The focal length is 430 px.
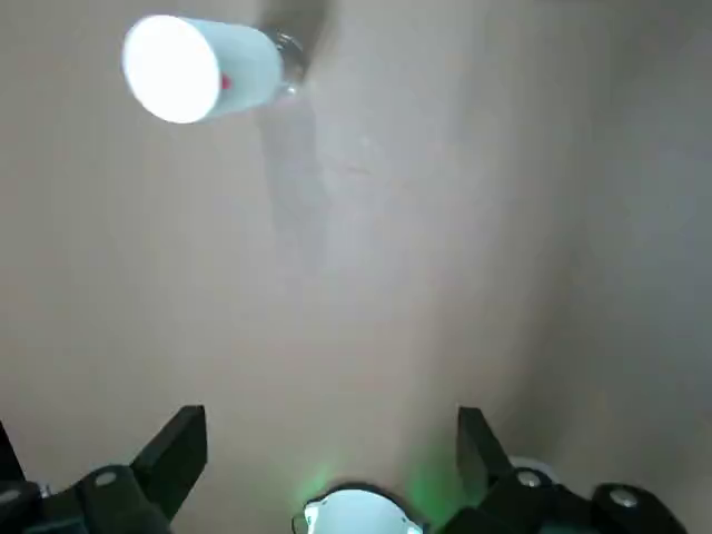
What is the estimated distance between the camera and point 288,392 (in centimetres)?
60.0

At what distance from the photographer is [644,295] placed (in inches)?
17.57

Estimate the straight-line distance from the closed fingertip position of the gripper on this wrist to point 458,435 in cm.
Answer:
4.4

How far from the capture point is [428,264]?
1.564ft

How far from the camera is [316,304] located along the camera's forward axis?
0.53 m

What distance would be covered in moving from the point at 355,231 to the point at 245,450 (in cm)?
41.6

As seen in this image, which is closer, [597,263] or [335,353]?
[597,263]

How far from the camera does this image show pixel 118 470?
103 millimetres

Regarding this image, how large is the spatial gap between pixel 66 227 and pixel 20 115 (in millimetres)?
136

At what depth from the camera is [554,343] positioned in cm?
49.0

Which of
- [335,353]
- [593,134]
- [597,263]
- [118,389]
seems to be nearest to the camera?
[593,134]

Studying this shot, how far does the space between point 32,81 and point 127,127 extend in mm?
113

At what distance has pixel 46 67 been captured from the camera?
45.7 centimetres

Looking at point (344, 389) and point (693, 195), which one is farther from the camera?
point (344, 389)

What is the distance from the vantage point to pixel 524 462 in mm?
575

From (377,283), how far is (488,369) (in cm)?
17.4

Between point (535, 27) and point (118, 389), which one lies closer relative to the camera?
point (535, 27)

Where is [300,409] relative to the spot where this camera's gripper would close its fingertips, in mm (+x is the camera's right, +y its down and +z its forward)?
(-73, 143, 456)

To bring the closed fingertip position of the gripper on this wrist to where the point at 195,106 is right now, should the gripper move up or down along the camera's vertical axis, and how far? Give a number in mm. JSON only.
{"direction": "up", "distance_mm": 155}

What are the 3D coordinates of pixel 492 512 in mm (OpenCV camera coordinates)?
(27, 47, 85)

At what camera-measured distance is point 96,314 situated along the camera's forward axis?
60.4 cm

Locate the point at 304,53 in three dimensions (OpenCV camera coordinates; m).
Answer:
(-0.051, -0.207, 0.405)

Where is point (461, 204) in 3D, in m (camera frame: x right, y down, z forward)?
(0.105, -0.070, 0.440)

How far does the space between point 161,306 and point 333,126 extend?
0.34 m

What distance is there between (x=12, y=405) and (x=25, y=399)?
0.118ft

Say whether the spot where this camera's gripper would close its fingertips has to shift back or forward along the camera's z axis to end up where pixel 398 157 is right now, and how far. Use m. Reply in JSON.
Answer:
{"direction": "forward", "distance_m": 0.276}

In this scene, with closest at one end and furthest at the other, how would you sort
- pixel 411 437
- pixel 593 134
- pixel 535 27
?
1. pixel 535 27
2. pixel 593 134
3. pixel 411 437
